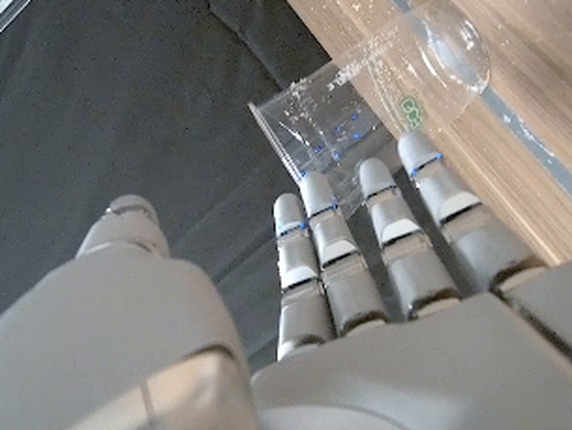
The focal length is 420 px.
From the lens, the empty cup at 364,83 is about 0.227 metres away.
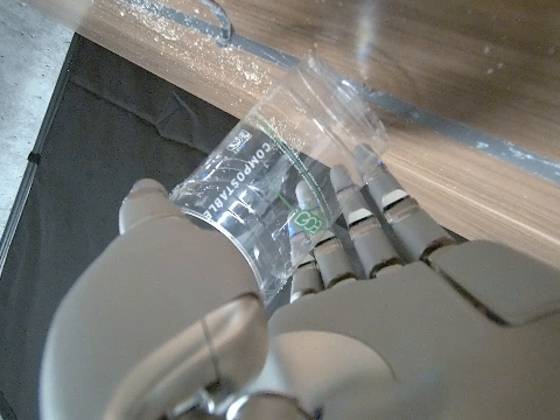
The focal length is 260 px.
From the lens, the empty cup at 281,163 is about 0.116 metres away.
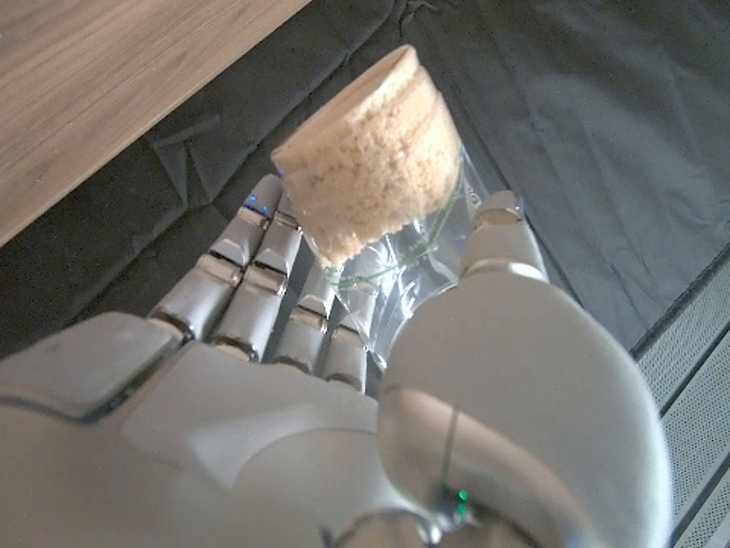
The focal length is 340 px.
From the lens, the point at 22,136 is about 0.250 metres away.
